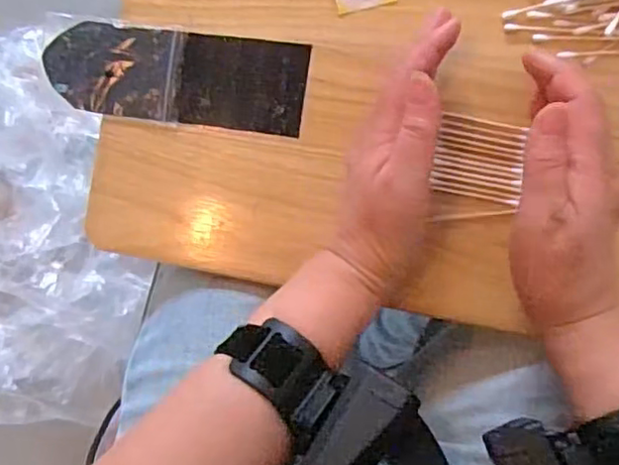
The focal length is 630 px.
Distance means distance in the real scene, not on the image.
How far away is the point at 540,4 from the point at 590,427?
24.8cm

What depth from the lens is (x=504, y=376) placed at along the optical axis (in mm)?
423

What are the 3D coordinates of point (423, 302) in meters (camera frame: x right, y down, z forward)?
(0.074, 0.046, 0.410)

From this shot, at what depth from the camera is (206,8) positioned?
413 mm

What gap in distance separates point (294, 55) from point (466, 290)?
190 mm

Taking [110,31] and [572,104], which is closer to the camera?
[572,104]

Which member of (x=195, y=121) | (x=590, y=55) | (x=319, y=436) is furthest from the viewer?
(x=195, y=121)

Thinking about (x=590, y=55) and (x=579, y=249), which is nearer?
(x=579, y=249)

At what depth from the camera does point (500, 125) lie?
0.391 m

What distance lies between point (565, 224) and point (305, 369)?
5.84 inches

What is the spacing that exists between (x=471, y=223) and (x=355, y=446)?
16.7cm

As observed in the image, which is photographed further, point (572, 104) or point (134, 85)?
point (134, 85)

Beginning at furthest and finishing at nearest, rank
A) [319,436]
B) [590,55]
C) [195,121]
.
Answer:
[195,121], [590,55], [319,436]

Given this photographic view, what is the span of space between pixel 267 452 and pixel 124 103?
246mm

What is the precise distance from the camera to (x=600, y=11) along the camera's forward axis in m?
0.379

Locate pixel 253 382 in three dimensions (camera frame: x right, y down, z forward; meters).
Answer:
(-0.028, 0.074, 0.312)

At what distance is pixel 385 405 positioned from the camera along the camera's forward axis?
309 mm

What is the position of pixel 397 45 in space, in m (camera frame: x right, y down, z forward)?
(0.057, -0.121, 0.400)

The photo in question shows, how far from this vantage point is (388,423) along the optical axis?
0.307 metres

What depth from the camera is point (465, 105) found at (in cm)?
39.3

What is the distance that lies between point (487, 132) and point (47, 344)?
2.232 ft

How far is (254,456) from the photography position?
30.1cm

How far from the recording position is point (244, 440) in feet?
0.992
